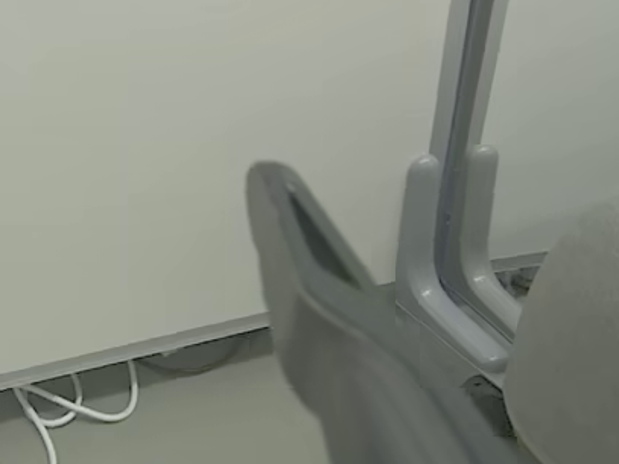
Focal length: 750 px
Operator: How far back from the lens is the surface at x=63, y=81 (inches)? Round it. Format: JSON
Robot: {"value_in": 24}
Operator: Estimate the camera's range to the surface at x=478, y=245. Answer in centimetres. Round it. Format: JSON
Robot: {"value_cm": 98}
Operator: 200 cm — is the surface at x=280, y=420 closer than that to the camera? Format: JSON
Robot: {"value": true}
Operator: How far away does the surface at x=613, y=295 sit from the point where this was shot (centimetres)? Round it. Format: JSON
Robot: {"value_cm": 60}
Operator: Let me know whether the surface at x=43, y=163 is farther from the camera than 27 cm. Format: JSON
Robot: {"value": true}
